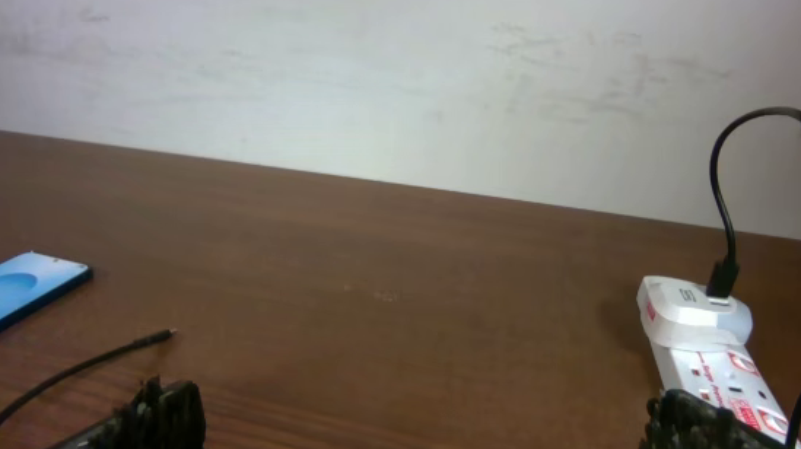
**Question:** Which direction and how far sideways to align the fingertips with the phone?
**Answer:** 33.4 cm left

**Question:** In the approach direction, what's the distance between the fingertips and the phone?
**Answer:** 25.9 cm

